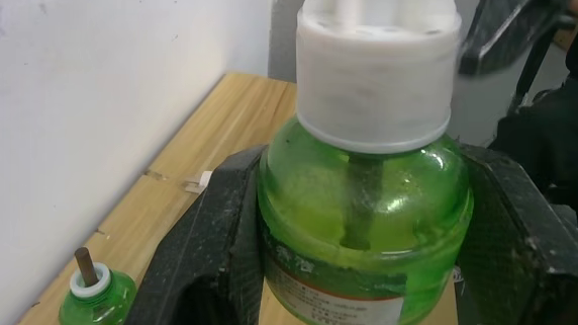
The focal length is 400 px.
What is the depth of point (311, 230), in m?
0.067
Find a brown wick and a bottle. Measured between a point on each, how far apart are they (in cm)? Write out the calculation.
Brown wick: pixel (83, 263), depth ≈ 21.7 cm
Bottle: pixel (364, 224), depth ≈ 6.6 cm
Difference in the image plane ≈ 15.2 cm
Depth difference = 21.7 - 6.6 = 15.1 cm
Distance = √(difference in the image plane² + depth difference²) = √(15.2² + 15.1²) = 21.4 cm
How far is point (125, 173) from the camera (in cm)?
35.5
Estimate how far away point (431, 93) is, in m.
0.061
